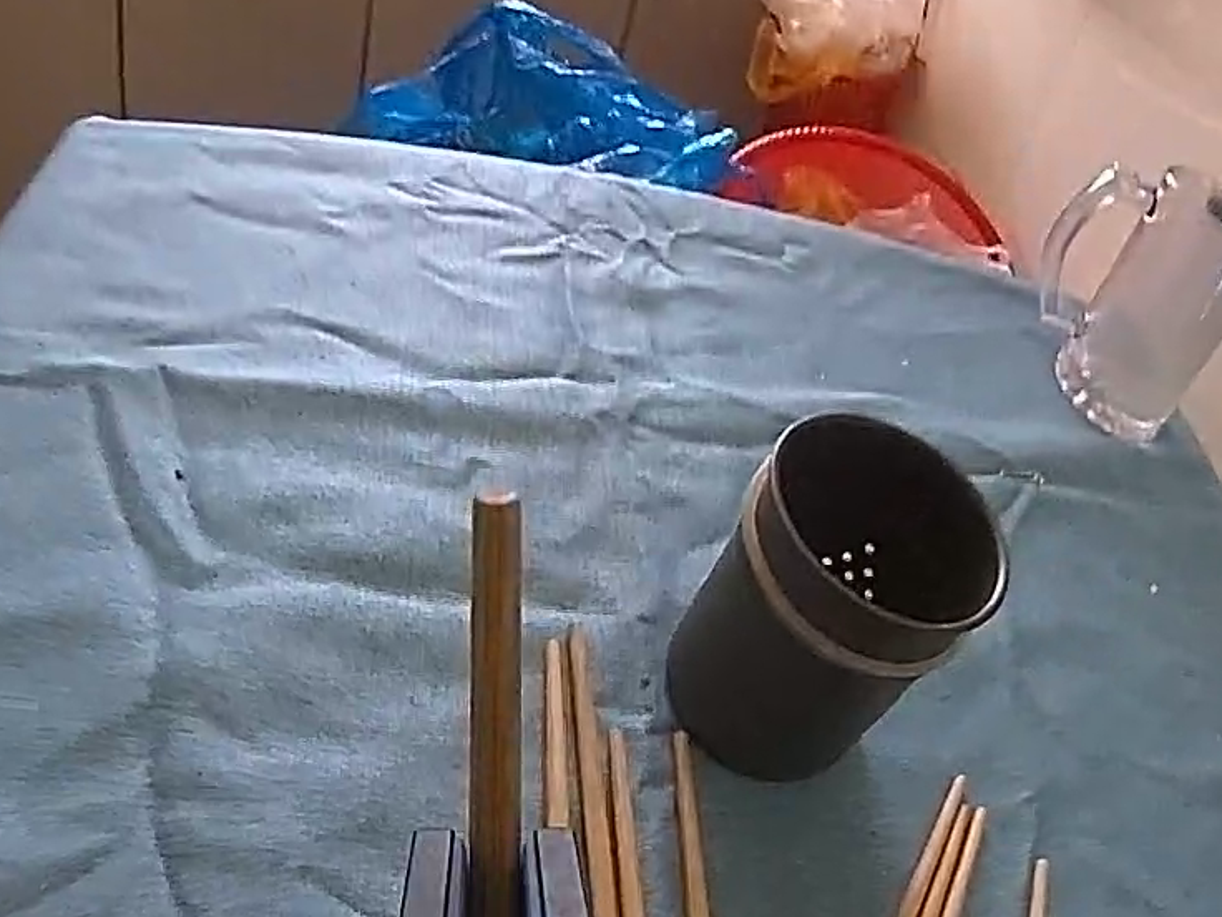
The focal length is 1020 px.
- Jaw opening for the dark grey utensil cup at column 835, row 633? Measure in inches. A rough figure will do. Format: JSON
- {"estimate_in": 3}
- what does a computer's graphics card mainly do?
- it handles the work of drawing images and video for the screen.
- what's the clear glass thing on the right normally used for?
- holding drinks
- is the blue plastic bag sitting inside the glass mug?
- no, the blue bag is beyond the far edge of the table, away from the mug.
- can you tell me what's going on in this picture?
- a gripper is holding a wooden stick over a cloth-covered table with more chopsticks, a dark cup and a glass mug on it, and there are plastic bags and a red container behind.
